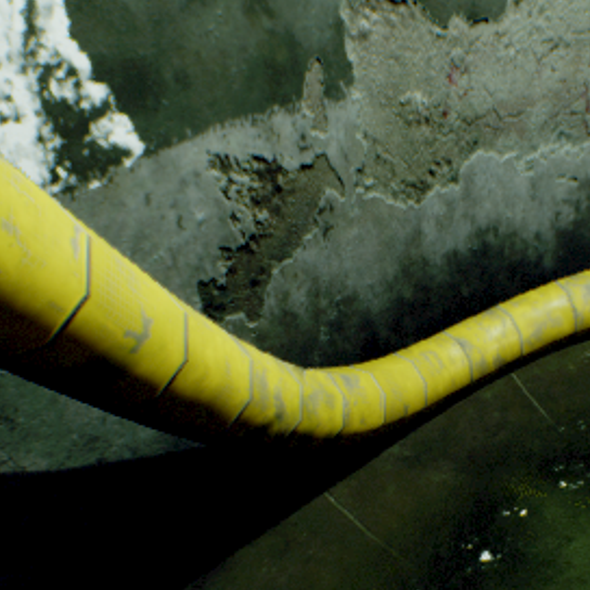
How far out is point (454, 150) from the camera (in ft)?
14.6

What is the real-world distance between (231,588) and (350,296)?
6.07ft

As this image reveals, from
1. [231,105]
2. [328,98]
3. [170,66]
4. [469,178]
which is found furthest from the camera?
[469,178]

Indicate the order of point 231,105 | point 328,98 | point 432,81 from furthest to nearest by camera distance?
point 432,81, point 328,98, point 231,105

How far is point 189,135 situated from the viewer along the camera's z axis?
353 centimetres

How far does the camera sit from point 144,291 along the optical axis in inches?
80.2

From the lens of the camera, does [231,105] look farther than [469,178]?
No

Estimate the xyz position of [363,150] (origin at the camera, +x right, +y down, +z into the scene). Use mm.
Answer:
(416, -785, 4194)

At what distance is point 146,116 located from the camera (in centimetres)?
337

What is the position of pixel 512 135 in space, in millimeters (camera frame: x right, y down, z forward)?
(1391, -991, 4515)

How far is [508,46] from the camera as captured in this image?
4.33 m

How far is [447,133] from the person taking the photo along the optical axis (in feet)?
14.4

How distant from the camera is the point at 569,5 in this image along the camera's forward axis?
431 cm

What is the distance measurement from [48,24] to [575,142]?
312 centimetres

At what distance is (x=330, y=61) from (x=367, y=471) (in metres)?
2.23

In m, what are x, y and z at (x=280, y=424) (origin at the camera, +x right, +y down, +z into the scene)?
(-0.05, 0.54, 2.91)

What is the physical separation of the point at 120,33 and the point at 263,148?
2.73 ft

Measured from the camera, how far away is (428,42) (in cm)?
419

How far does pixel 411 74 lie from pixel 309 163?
81 cm

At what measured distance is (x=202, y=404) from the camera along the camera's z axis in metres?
2.38

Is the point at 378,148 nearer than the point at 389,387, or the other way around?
the point at 389,387

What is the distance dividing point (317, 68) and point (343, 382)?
1606mm
